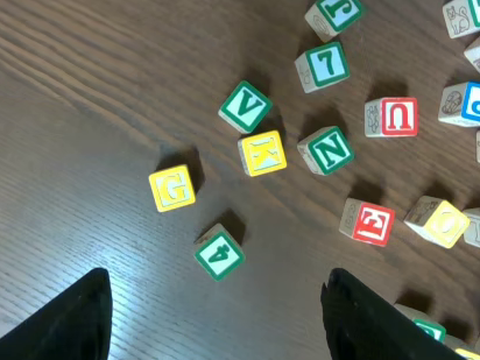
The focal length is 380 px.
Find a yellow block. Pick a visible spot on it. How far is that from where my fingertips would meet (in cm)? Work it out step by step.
Where the fingertips would meet: pixel (210, 290), depth ≈ 9.5 cm
Yellow block: pixel (171, 184), depth ≈ 29.0 cm
Forward = object depth - fingertip depth = 29.0 - 9.5 = 19.5 cm
Right of the fingertips ≈ -3.2 cm
Down from the fingertips ≈ -1.2 cm
Straight-line distance = sqrt(forward^2 + right^2 + down^2) = sqrt(19.5^2 + (-3.2)^2 + (-1.2)^2) = 19.8 cm
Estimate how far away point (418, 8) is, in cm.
33.0
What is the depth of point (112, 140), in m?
0.318
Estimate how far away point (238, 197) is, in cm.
32.4
